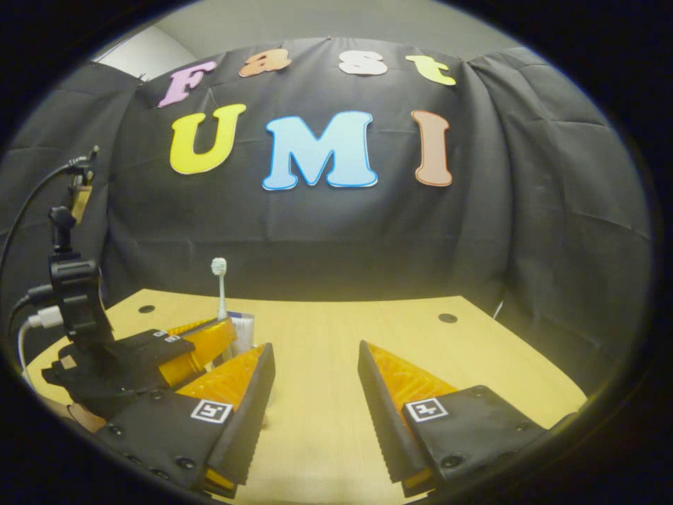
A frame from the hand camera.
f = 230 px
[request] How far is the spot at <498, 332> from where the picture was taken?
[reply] I'd estimate 39.3 centimeters.
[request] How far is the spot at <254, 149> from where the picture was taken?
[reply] I'd estimate 60.8 centimeters.
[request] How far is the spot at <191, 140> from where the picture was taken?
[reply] I'd estimate 58.3 centimeters.
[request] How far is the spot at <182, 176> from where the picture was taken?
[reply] I'd estimate 59.8 centimeters.
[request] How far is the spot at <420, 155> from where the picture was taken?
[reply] I'd estimate 59.6 centimeters.
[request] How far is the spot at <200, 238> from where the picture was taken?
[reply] I'd estimate 63.3 centimeters.
